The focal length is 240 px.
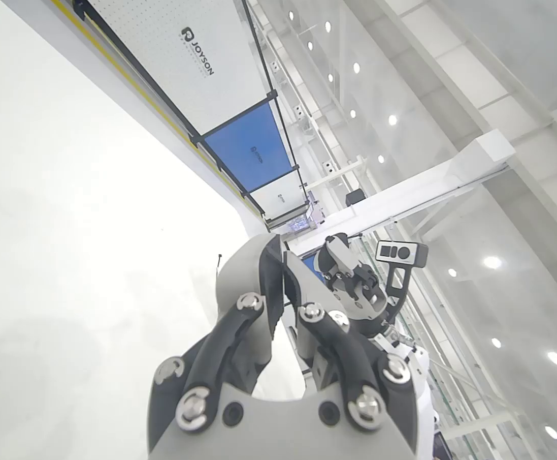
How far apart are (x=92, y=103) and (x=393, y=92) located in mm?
4668

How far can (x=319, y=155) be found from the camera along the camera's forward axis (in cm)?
555.0

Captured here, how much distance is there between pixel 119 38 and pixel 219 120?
89.0 cm

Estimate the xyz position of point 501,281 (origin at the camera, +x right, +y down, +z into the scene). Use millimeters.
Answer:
(3191, 722, 3143)

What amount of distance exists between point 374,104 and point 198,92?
3606 millimetres

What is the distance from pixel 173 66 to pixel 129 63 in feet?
0.921

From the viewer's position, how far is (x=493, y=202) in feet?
9.662

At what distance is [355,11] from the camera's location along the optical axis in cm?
393.7

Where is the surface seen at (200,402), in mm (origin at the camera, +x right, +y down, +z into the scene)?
(-21, 47, 59)

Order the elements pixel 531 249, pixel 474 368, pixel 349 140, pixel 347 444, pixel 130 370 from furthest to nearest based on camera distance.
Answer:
pixel 349 140 → pixel 474 368 → pixel 531 249 → pixel 130 370 → pixel 347 444

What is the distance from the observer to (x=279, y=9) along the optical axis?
214.24 inches

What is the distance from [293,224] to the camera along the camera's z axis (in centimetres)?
448.6

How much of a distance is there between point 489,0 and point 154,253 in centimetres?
382.6

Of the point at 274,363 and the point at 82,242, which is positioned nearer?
the point at 82,242

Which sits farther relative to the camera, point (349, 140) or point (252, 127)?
point (349, 140)

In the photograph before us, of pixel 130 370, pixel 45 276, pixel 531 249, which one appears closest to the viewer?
pixel 45 276

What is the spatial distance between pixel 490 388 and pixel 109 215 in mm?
5972

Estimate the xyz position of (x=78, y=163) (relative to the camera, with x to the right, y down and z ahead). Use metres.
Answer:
(-0.208, -0.069, 0.245)

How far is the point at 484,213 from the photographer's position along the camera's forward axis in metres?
3.127

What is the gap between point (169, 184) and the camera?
412 mm

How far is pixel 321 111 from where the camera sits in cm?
569.8

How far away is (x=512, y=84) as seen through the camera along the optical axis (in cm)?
245.1

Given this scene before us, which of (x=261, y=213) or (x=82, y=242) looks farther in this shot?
(x=261, y=213)
